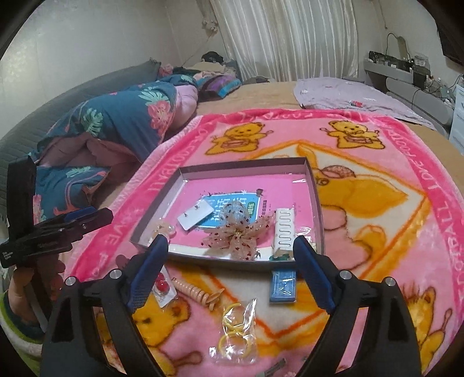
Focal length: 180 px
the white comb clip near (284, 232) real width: 0.027m.
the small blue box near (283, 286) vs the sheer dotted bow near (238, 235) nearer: The small blue box.
